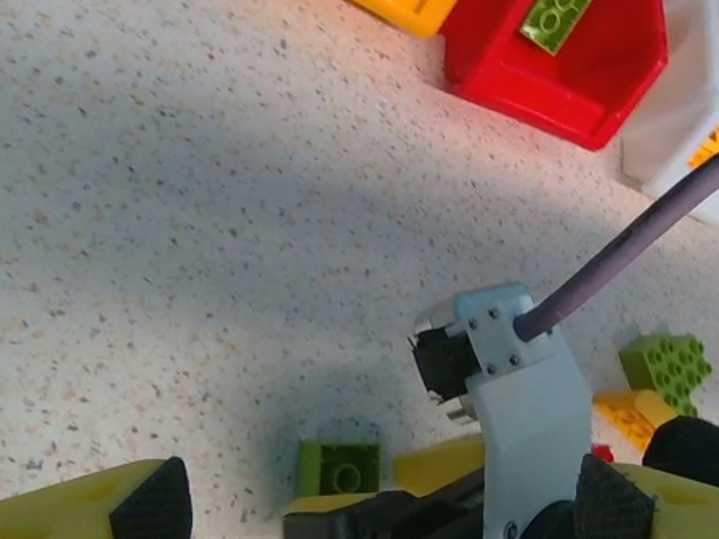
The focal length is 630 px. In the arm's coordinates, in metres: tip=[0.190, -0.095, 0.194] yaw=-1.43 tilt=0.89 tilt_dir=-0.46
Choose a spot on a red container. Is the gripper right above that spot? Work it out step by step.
Red container: pixel (576, 95)
Spot straight below the gripper: (114, 438)
Error right in the image: about 0.235 m
Error up in the image: about 0.196 m
Image right, in the arm's axes = (cos(yaw), sin(yaw)) = (cos(-1.43), sin(-1.43)) = (0.140, -0.990)
Image up, in the arm's axes = (-sin(yaw), cos(yaw)) = (0.990, 0.140)
Move = error right * image right + error up * image up = 0.235 * (0.140, -0.990) + 0.196 * (0.990, 0.140) = (0.227, -0.205) m
Goal = tip + move = (0.190, -0.095) + (0.227, -0.205) = (0.417, -0.300) m
Distance to move = sqrt(0.227^2 + (-0.205)^2) = 0.306 m
Lined up (within 0.02 m)? 0.306 >= 0.02, so no
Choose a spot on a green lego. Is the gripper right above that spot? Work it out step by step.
Green lego: pixel (331, 469)
Spot straight below the gripper: (114, 438)
Error right in the image: about 0.086 m
Error up in the image: about -0.013 m
Image right, in the arm's axes = (cos(yaw), sin(yaw)) = (cos(-1.43), sin(-1.43)) = (0.140, -0.990)
Image up, in the arm's axes = (-sin(yaw), cos(yaw)) = (0.990, 0.140)
Move = error right * image right + error up * image up = 0.086 * (0.140, -0.990) + (-0.013) * (0.990, 0.140) = (-0.001, -0.087) m
Goal = tip + move = (0.190, -0.095) + (-0.001, -0.087) = (0.189, -0.182) m
Distance to move = sqrt((-0.001)^2 + (-0.087)^2) = 0.087 m
Lined up (within 0.02 m)? 0.087 >= 0.02, so no
